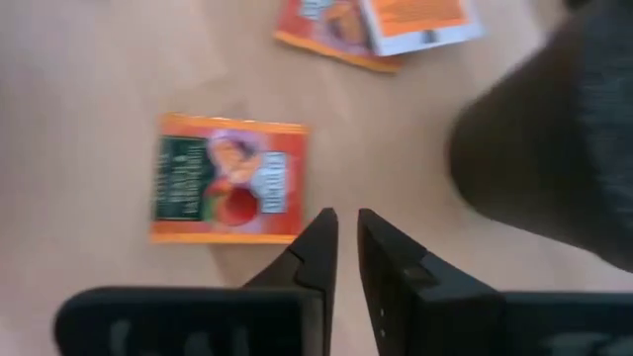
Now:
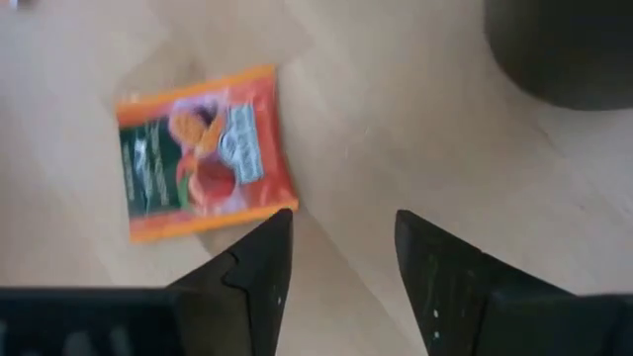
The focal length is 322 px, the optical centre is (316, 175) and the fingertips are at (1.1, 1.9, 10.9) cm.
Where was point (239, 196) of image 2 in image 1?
[258, 222]
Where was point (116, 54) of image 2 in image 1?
[173, 71]
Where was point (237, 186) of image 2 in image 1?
[259, 214]
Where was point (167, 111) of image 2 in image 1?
[212, 134]
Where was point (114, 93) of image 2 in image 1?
[163, 102]
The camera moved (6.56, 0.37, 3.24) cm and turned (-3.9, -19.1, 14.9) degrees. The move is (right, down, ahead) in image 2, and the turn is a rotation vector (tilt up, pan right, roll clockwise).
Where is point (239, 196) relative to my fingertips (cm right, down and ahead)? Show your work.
In image 1: (258, 222)
Lens distortion: small
Without the rotation = (258, 222) rotated by (3.9, 19.1, -14.9) degrees = (376, 199)
Parallax in x = 376 - 239 = 137 px
Pixels from centre = 376 - 316 = 60 px
Depth = (focal length * move right - pixels from centre * move ahead) / parallax = (322 * 6.56 - 60 * 3.24) / 137 = (2112.32 - 194.4) / 137 = 1917.92 / 137 = 14.0 cm
Right of the camera = (x - centre x) * depth / focal length = (239 - 316) * 14.0 / 322 = -3.3 cm
Down from the camera = (y - centre y) * depth / focal length = (196 - 175) * 14.0 / 322 = 0.9 cm
From the fingertips = (right, down, depth) - fingertips = (-3.3, 0.9, 14.0) - (1.1, 1.9, 10.9) = (-4.4, -1.0, 3.1) cm
Would the fingertips close on that exact spot? no
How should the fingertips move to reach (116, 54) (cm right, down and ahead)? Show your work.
In image 1: (173, 71)
Lens distortion: small
Without the rotation = (173, 71) rotated by (3.9, 19.1, -14.9) degrees = (264, 82)
Parallax in x = 264 - 116 = 148 px
Pixels from centre = 264 - 316 = -52 px
Depth = (focal length * move right - pixels from centre * move ahead) / parallax = (322 * 6.56 - (-52) * 3.24) / 148 = (2112.32 - (-168.48)) / 148 = 2280.8 / 148 = 15.4 cm
Right of the camera = (x - centre x) * depth / focal length = (116 - 316) * 15.4 / 322 = -9.6 cm
Down from the camera = (y - centre y) * depth / focal length = (54 - 175) * 15.4 / 322 = -5.8 cm
From the fingertips = (right, down, depth) - fingertips = (-9.6, -5.8, 15.4) - (1.1, 1.9, 10.9) = (-10.7, -7.7, 4.5) cm
Would the fingertips close on that exact spot? no
